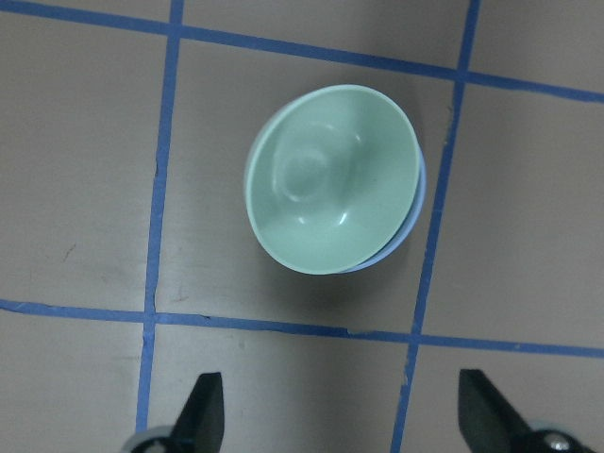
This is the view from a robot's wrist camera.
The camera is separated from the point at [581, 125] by thirty-nine centimetres.
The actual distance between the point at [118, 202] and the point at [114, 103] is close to eight centimetres.
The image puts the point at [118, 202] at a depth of thirty-seven centimetres.
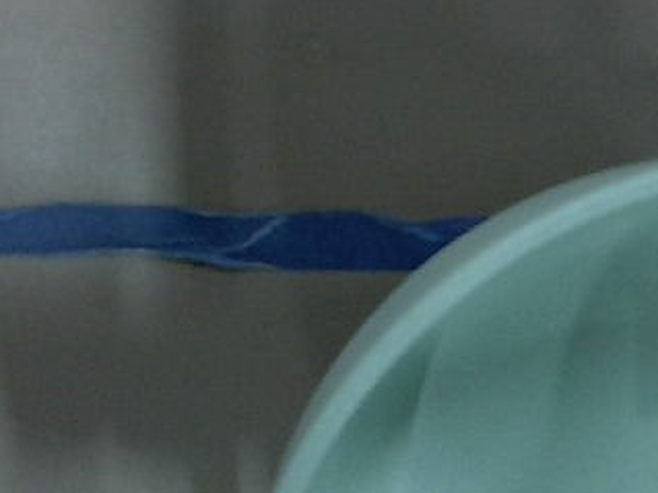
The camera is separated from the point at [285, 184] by sixteen centimetres.
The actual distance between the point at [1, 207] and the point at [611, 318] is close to eleven centimetres.
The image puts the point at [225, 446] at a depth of seventeen centimetres.
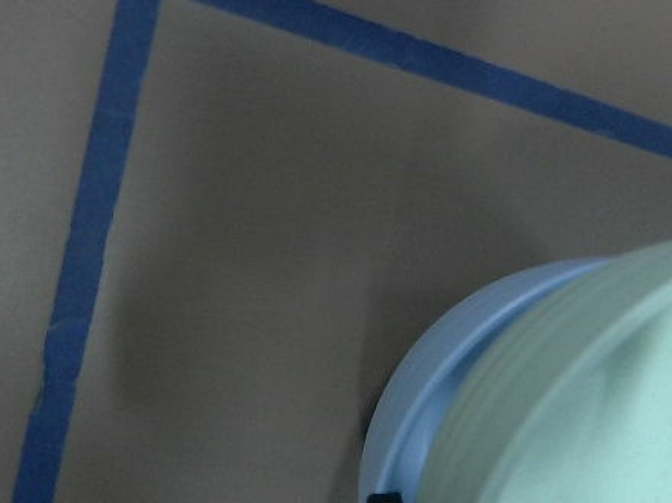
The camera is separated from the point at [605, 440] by nineteen centimetres.
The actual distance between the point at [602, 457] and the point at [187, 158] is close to fourteen centimetres.
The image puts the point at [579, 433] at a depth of eighteen centimetres.
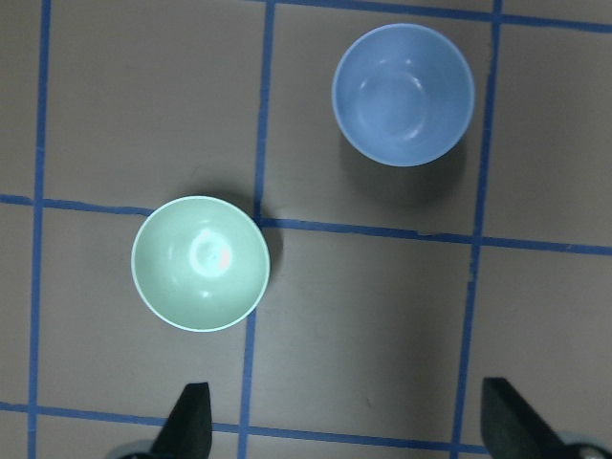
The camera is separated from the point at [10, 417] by forty-six centimetres.
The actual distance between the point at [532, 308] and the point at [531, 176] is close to thirteen centimetres.
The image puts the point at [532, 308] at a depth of forty-four centimetres.
